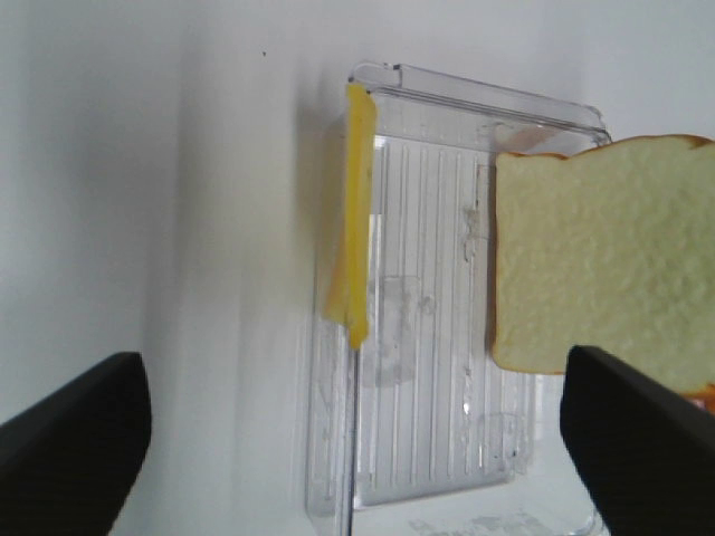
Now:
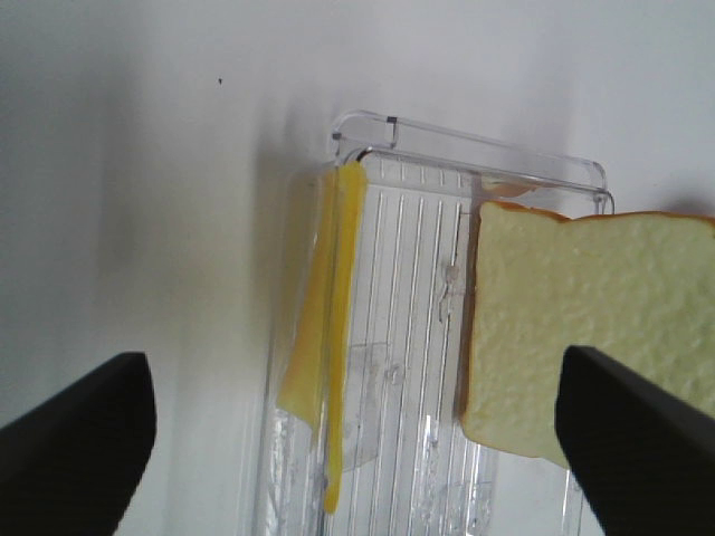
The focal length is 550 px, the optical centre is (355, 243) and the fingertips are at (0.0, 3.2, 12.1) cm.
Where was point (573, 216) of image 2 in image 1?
[573, 153]
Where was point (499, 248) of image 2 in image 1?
[514, 191]
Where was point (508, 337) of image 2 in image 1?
[526, 268]
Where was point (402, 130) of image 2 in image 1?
[407, 74]
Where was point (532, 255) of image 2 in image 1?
[540, 192]
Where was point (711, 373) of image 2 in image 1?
[697, 268]
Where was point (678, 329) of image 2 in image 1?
[666, 234]
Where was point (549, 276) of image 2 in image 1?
[556, 207]
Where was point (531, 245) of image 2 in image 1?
[539, 183]
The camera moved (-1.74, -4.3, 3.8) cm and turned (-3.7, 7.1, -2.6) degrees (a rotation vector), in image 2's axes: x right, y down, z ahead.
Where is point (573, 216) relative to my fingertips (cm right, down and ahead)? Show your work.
In image 1: (573, 153)
Lens distortion: small
With the camera's turn undone = (573, 153) rotated by (3.7, -7.1, 2.6) degrees = (504, 129)
Parallax in y = 129 − 216 = -87 px
Pixels from centre = 129 − 243 = -114 px
Depth = (focal length × move down − pixels from centre × move ahead) / parallax = (550 × (-4.3) − (-114) × 3.8) / (-87) = (-2365 − (-433.2)) / (-87) = -1931.8 / (-87) = 22.2 cm
Right of the camera = (x − centre x) × depth / focal length = (573 − 355) × 22.2 / 550 = 8.8 cm
Down from the camera = (y − centre y) × depth / focal length = (216 − 243) × 22.2 / 550 = -1.1 cm
Offset = (right, down, depth) − fingertips = (8.8, -1.1, 22.2) − (0.0, 3.2, 12.1) = (8.8, -4.3, 10.1) cm
Between the fingers? no
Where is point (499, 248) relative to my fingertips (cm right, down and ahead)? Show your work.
In image 1: (514, 191)
Lens distortion: small
With the camera's turn undone = (514, 191) rotated by (3.7, -7.1, 2.6) degrees = (446, 162)
Parallax in y = 162 − 248 = -86 px
Pixels from centre = 162 − 243 = -81 px
Depth = (focal length × move down − pixels from centre × move ahead) / parallax = (550 × (-4.3) − (-81) × 3.8) / (-86) = (-2365 − (-307.8)) / (-86) = -2057.2 / (-86) = 23.9 cm
Right of the camera = (x − centre x) × depth / focal length = (499 − 355) × 23.9 / 550 = 6.3 cm
Down from the camera = (y − centre y) × depth / focal length = (248 − 243) × 23.9 / 550 = 0.2 cm
Offset = (right, down, depth) − fingertips = (6.3, 0.2, 23.9) − (0.0, 3.2, 12.1) = (6.3, -3.0, 11.8) cm
Between the fingers? no
